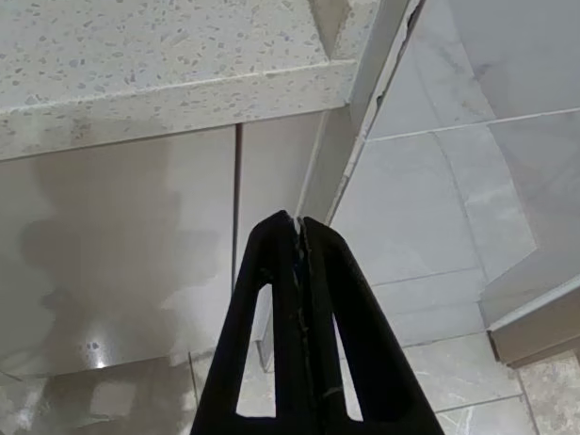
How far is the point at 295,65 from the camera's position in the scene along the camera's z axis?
28.4cm

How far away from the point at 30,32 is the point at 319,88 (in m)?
0.14

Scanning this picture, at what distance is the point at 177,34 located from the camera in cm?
28.6

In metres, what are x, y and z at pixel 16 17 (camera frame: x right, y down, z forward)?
(-0.129, -0.094, 0.281)

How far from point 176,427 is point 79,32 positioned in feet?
2.54

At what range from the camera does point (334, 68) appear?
28.8cm

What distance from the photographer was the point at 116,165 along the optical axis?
1.105 ft

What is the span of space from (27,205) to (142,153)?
88mm

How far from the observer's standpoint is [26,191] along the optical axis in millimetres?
341

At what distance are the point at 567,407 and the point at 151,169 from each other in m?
0.89

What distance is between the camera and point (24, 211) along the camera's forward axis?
368mm

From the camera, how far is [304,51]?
11.34 inches

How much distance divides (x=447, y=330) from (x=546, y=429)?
0.782 ft

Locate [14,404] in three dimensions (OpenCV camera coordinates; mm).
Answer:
(-436, 295, 906)

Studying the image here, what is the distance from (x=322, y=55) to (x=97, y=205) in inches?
7.03

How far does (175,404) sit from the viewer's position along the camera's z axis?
0.94 meters

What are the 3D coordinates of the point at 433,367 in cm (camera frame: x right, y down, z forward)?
(23.4, 24.8, 100.4)

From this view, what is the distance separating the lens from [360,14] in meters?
0.26
